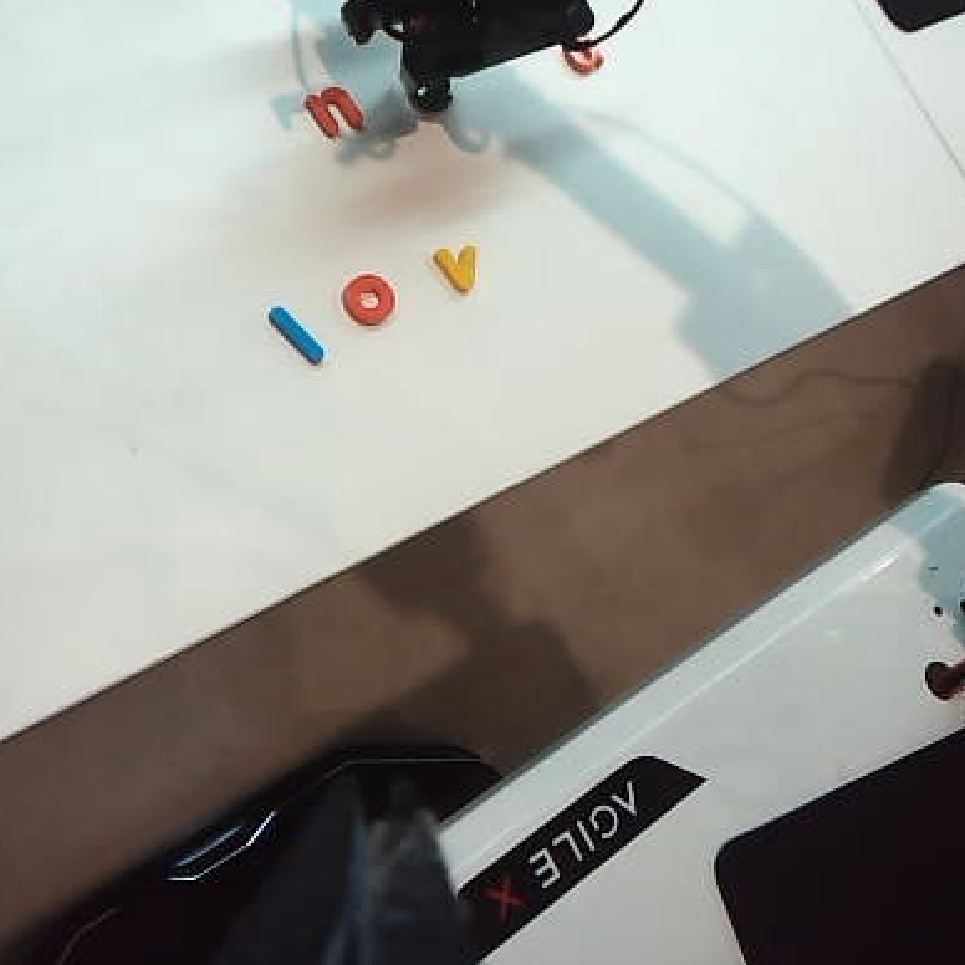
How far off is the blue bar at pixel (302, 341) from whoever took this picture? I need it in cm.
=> 51.5 cm.
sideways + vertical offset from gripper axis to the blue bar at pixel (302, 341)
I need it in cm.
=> Left: 7.7 cm, down: 15.9 cm.
